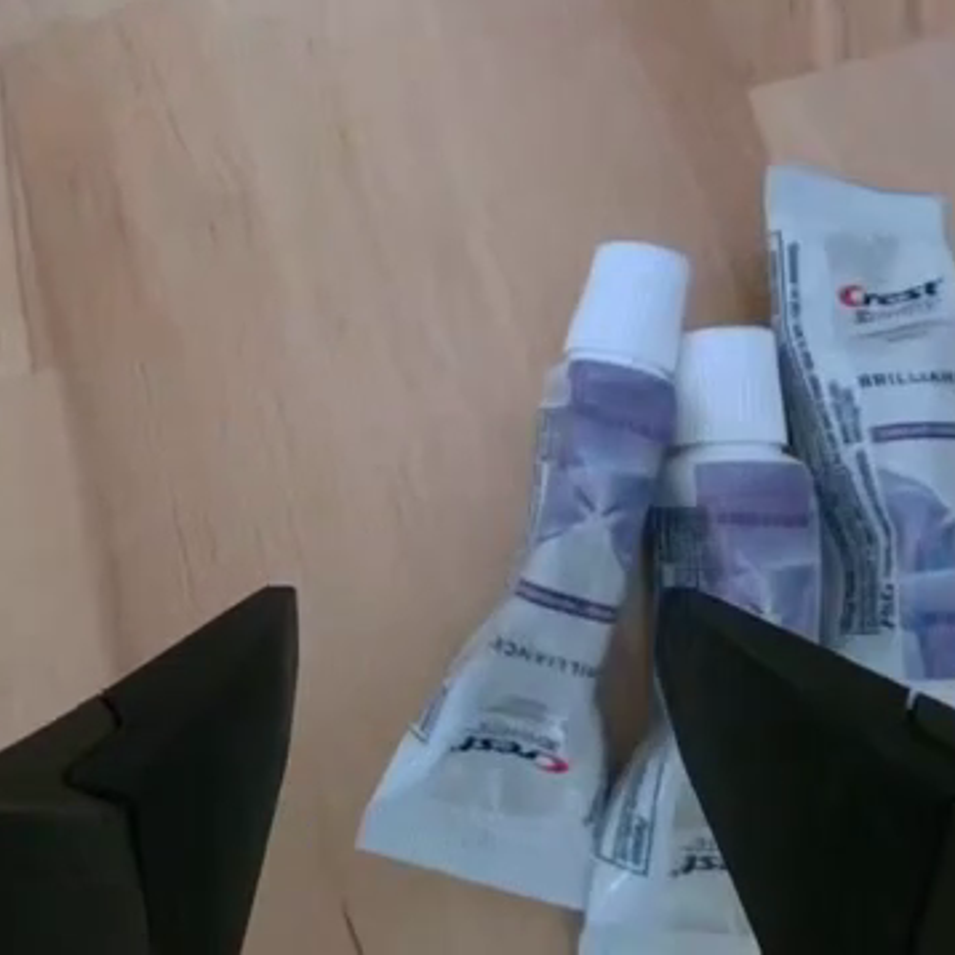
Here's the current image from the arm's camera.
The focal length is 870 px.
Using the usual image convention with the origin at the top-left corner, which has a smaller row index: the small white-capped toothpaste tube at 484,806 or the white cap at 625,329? the white cap
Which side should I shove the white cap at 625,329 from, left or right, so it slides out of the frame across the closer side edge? left
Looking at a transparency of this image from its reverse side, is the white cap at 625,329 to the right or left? left
